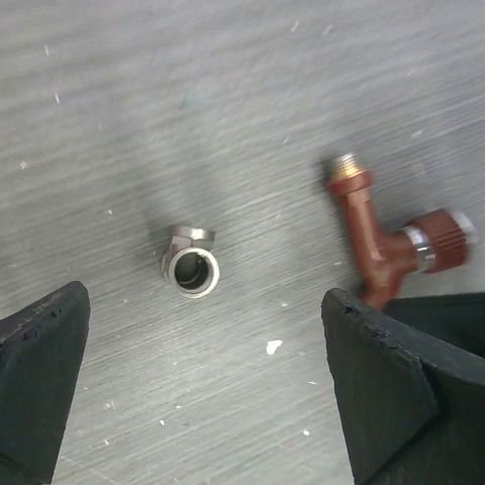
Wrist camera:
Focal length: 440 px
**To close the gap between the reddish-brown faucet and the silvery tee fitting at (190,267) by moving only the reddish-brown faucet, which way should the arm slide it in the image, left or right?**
left

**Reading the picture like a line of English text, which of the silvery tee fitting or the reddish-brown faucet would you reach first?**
the silvery tee fitting

